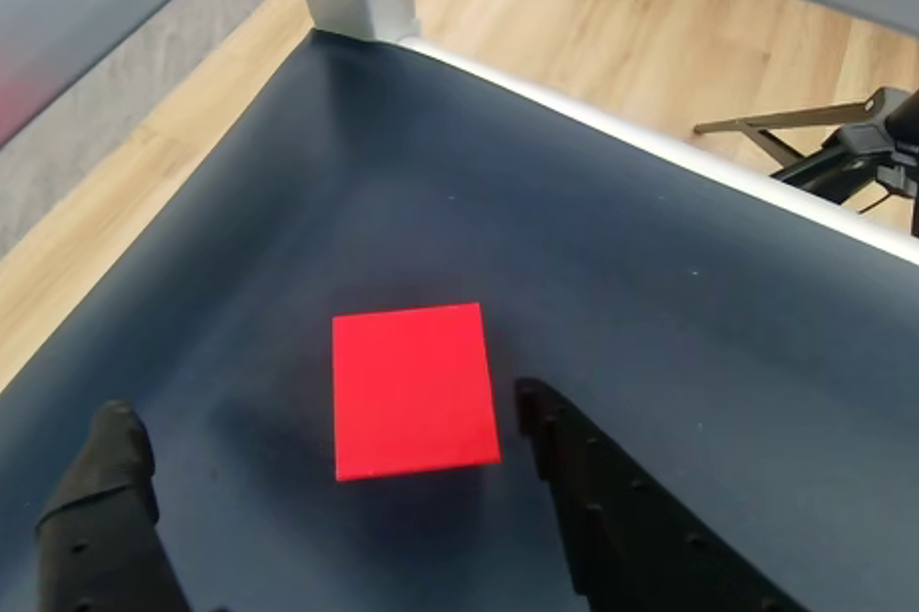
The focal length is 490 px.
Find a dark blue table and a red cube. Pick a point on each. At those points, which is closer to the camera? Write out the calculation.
Dark blue table: at (705, 281), depth ≈ 12.7 cm
Red cube: at (414, 390), depth ≈ 9.2 cm
Compare the depths: 9.2 < 12.7
Closer to the camera: red cube
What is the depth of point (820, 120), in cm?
53.4
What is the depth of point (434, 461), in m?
0.087
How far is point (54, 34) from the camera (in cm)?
7.5
